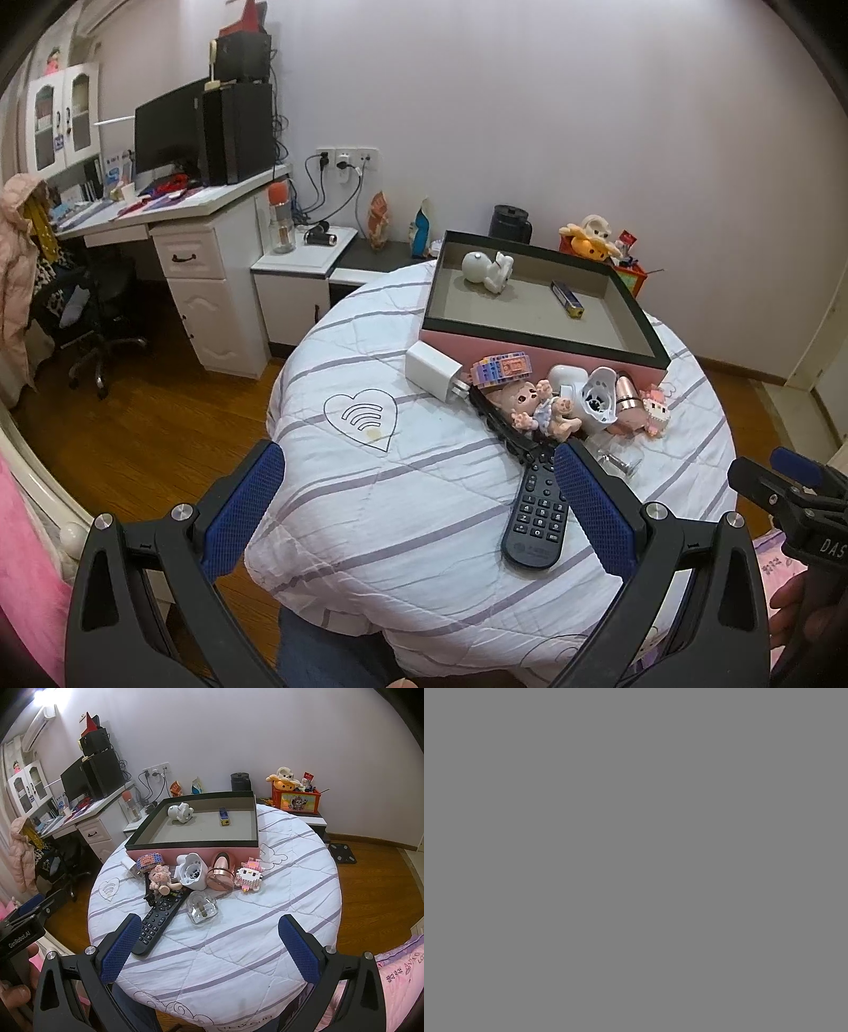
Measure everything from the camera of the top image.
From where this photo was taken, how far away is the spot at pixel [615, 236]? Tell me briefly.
Estimated at 1154 millimetres.
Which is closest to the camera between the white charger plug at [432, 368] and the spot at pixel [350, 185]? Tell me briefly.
The white charger plug at [432, 368] is closer to the camera.
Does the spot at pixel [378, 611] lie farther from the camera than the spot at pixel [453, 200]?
no
